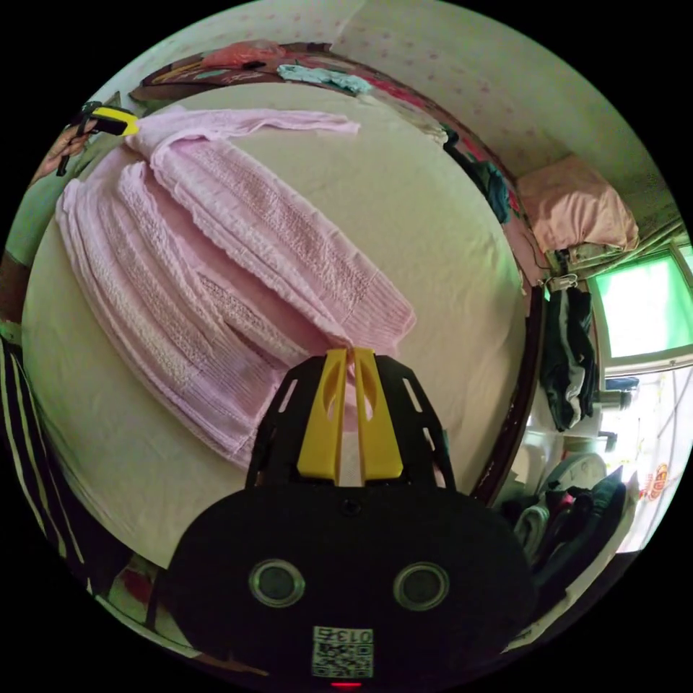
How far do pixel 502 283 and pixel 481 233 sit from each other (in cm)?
11.4

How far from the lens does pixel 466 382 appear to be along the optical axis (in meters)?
0.26

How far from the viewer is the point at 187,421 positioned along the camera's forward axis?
128 millimetres

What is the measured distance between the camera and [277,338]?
15.3cm

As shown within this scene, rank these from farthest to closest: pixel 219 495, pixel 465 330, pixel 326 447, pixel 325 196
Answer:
pixel 465 330
pixel 325 196
pixel 219 495
pixel 326 447

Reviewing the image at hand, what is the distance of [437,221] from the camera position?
0.27 meters

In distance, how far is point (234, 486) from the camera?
141mm

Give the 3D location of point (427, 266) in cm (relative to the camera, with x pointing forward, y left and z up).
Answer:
(24.7, -10.8, 11.5)

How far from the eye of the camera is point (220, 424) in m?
0.14

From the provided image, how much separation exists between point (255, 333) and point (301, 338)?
1.45 inches

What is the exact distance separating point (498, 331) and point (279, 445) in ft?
1.26

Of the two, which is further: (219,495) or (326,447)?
(219,495)

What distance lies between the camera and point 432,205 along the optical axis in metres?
0.28

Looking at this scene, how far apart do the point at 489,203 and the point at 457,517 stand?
28.68 inches

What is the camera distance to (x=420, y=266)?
9.50 inches

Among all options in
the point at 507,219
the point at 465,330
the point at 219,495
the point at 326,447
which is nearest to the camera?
the point at 326,447

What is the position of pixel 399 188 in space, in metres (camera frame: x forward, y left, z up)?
(0.252, -0.082, 0.257)

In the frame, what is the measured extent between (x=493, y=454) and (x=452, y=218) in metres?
0.42

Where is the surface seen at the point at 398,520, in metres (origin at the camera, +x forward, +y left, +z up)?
(0.041, -0.013, -0.043)

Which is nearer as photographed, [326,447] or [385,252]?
[326,447]

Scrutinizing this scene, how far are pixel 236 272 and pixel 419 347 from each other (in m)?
0.20

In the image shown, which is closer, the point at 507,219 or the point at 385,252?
the point at 385,252

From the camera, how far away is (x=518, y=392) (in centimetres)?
30.5
